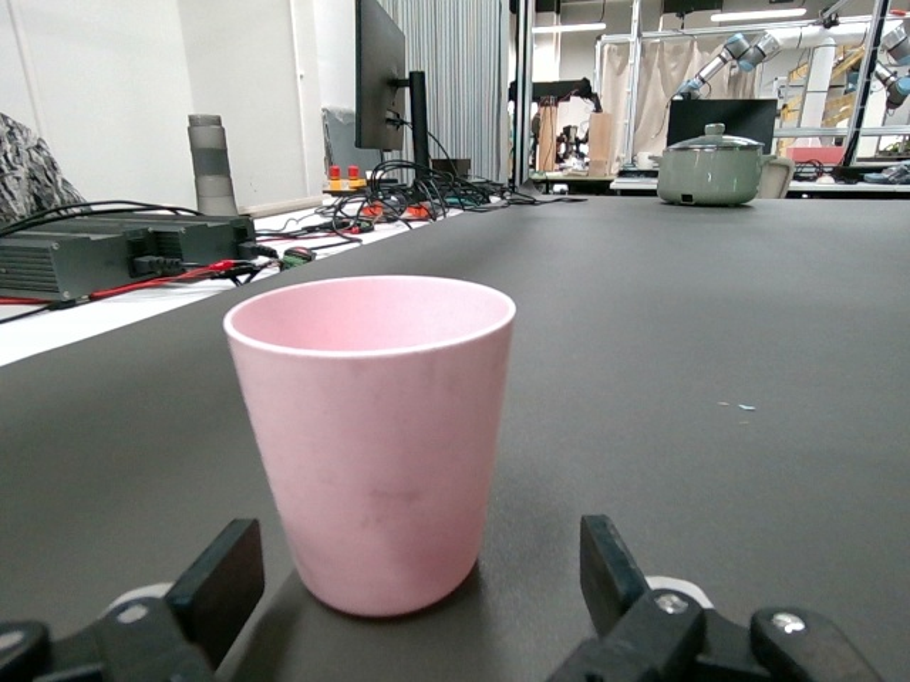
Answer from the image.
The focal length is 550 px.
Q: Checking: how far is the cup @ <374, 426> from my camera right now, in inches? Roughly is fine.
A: ~5 in
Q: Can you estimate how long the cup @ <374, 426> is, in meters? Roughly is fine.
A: ~0.10 m
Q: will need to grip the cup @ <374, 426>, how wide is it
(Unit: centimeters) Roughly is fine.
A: ~6 cm
